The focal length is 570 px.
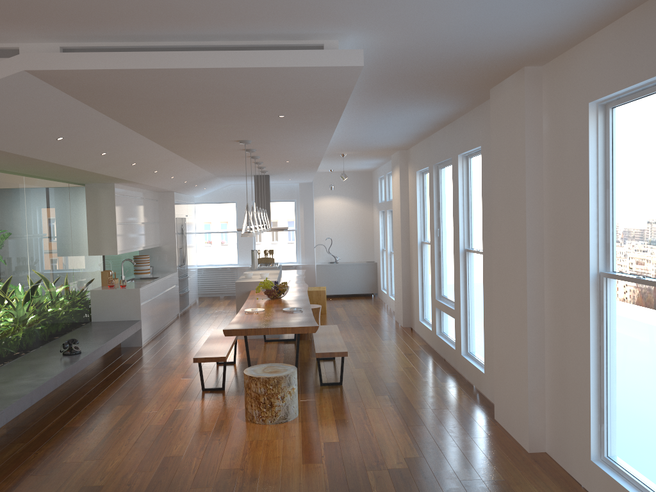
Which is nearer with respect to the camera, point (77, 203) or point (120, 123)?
point (120, 123)

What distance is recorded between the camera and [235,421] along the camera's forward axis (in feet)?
15.8

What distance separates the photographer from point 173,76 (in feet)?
10.5

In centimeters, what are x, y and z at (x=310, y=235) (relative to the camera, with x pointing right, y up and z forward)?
(-40, 24, 1296)

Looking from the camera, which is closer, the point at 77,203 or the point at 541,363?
the point at 541,363

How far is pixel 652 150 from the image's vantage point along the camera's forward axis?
2.93 metres

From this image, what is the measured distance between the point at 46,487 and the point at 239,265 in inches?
369

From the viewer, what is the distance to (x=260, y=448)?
4.24 m

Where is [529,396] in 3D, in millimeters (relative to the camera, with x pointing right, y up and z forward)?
(1424, -1066, 4015)

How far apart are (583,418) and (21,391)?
4.21 meters

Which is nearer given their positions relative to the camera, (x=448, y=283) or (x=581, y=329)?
(x=581, y=329)

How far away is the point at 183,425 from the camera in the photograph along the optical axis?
478cm

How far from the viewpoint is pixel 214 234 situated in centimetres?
1302

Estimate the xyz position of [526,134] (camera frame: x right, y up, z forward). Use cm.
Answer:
(137, 77, 393)

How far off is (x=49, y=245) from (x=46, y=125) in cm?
301

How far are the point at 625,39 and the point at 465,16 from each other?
2.77 feet

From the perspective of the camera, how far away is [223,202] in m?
13.0

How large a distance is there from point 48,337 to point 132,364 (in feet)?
3.29

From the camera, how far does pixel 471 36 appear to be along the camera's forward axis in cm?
321

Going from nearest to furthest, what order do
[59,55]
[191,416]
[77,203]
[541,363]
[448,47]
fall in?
[59,55]
[448,47]
[541,363]
[191,416]
[77,203]

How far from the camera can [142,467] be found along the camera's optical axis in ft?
13.0

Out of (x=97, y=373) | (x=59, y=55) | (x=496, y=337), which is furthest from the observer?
(x=97, y=373)

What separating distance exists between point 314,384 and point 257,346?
6.62 ft
